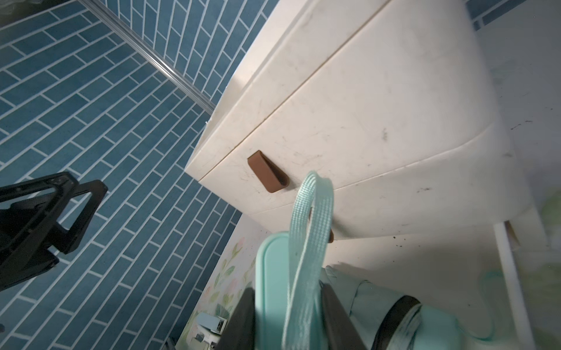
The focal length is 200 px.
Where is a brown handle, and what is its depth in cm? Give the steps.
Position in the image: (271, 176)
Opposite edges: (254, 153), (281, 188)
Span in pixels = √((281 − 254)² + (188 − 153)²) = 44 px
Actual span ≈ 3.6 cm
Depth = focal length × actual span ÷ span in pixels = 200 × 3.6 ÷ 44 = 16.4 cm
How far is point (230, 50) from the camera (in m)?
0.639
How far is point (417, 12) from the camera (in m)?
0.077
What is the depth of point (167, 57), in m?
0.754
